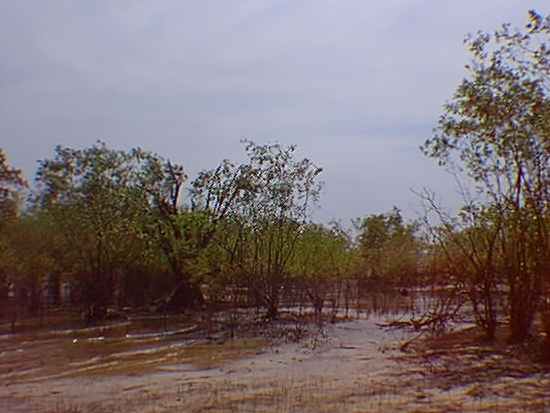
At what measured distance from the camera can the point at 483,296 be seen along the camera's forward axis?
1383 cm

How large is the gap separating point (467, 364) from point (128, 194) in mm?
16185

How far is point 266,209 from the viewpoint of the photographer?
70.8ft

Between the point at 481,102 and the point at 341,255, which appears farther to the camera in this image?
the point at 341,255

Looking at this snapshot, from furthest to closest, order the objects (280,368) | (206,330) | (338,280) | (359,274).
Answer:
1. (359,274)
2. (338,280)
3. (206,330)
4. (280,368)

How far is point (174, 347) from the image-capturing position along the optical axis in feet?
50.2

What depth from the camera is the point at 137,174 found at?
25.2 meters

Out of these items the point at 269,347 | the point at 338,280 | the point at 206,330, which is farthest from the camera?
the point at 338,280

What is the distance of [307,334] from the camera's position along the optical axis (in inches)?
675

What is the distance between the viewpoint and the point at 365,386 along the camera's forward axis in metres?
8.94

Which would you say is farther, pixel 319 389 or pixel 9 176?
pixel 9 176

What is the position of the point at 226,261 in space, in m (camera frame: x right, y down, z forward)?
(-1.72, 1.95, 22.57)

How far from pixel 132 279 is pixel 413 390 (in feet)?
70.5

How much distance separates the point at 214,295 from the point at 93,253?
4.73 meters

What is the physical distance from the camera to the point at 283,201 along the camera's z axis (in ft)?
70.0

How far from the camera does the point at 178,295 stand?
86.9 ft

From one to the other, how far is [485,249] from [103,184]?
13678 millimetres

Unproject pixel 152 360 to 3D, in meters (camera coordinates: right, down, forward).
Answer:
(-2.52, 3.17, 13.09)

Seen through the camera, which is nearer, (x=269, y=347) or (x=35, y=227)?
(x=269, y=347)

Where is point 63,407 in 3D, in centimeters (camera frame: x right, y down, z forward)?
(-261, 248, 787)

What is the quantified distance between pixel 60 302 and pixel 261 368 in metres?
19.8

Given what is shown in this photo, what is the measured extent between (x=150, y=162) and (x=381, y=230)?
97.8 ft

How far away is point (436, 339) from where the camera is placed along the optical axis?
14.7 meters
